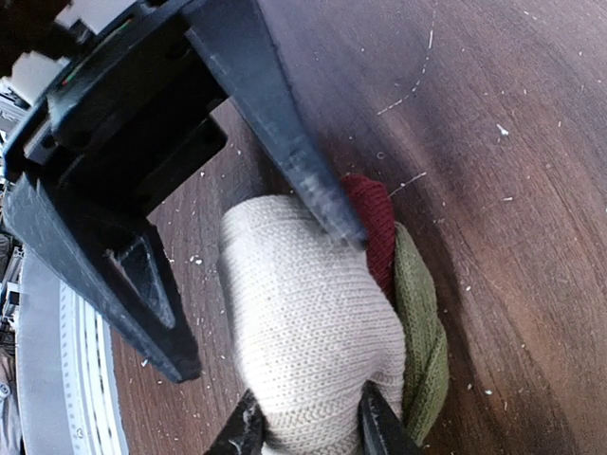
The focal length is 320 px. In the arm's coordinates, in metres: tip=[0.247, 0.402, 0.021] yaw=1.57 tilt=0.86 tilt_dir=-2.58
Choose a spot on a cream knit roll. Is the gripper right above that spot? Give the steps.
Cream knit roll: at (317, 331)
Going straight down, the gripper lands at: (343, 385)
Error right in the picture ≈ 0.016 m (measured parallel to the ground, though from here the point appears left of the landing spot)
Error up in the picture ≈ 0.023 m
Picture right, in the arm's axes = (cos(yaw), sin(yaw)) = (cos(1.57), sin(1.57)) = (0.001, 1.000)
Picture up, in the arm's axes = (-sin(yaw), cos(yaw)) = (-1.000, 0.001)
Move = error right × picture right + error up × picture up = 0.016 × (0.001, 1.000) + 0.023 × (-1.000, 0.001) = (-0.023, 0.016) m
Goal = tip + move = (0.247, 0.402) + (-0.023, 0.016) = (0.224, 0.418) m
Distance to move = √((-0.023)² + 0.016²) = 0.028 m
Lined up (within 0.02 m)? 0.028 ≥ 0.02, so no
